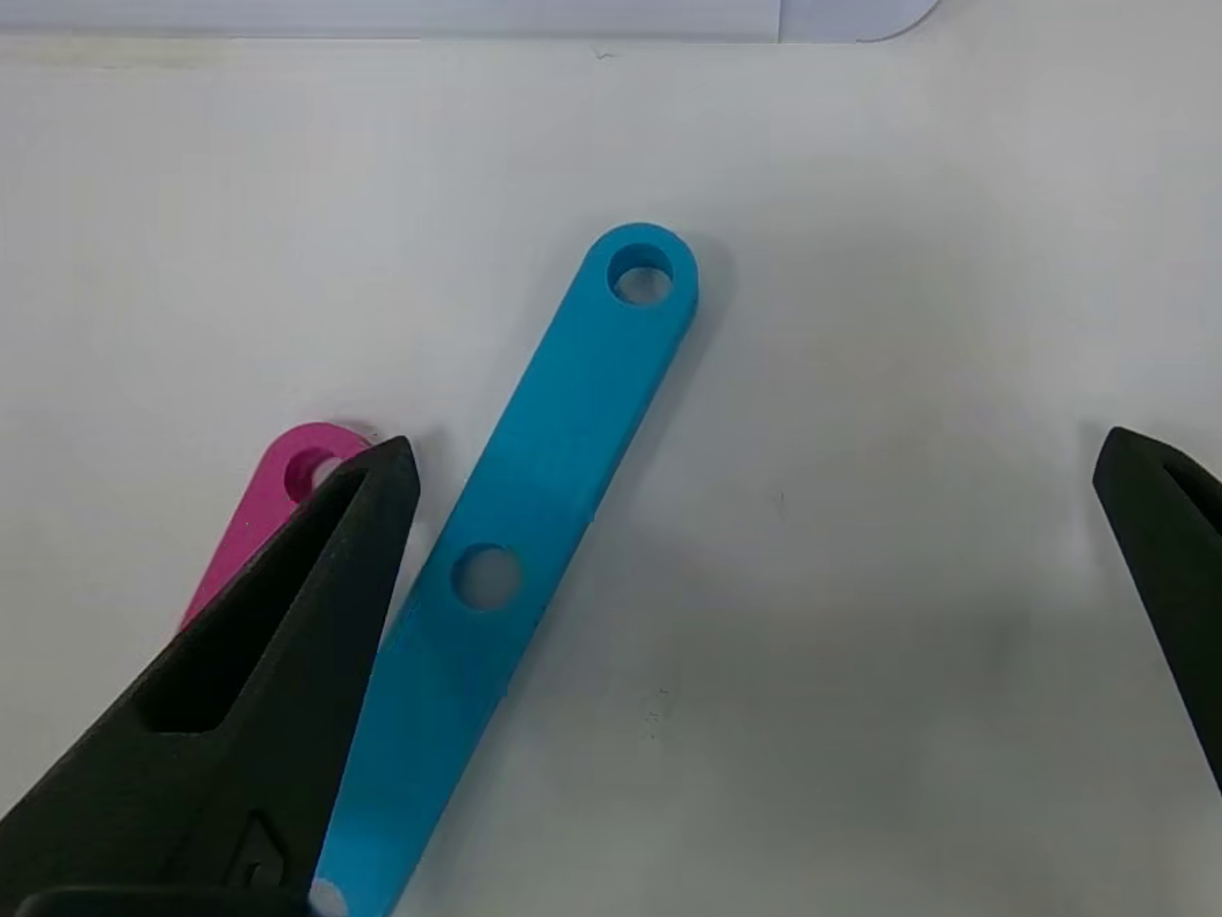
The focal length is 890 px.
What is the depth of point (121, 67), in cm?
15.6
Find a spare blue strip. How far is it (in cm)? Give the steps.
Pixel: (545, 504)
Edge pixels: (332, 881), (672, 232)
Span in pixels = sqrt((672 - 332)^2 + (881 - 232)^2) = 733 px
True span ≈ 10.6 cm
Distance from the camera = focal length * true span / span in pixels = 890 * 10.6 / 733 = 12.9 cm
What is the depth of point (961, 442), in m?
0.138
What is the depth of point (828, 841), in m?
0.127
